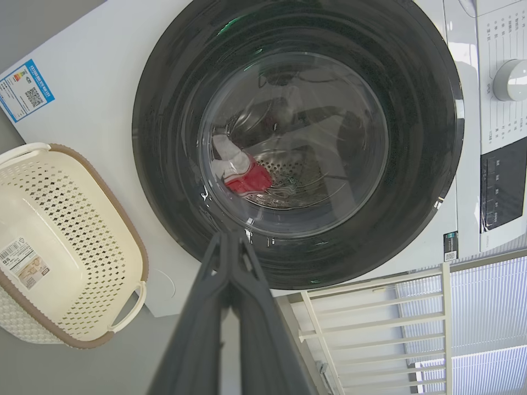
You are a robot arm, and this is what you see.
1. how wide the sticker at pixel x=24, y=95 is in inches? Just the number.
2.6
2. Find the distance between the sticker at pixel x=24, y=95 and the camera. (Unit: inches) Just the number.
16.4
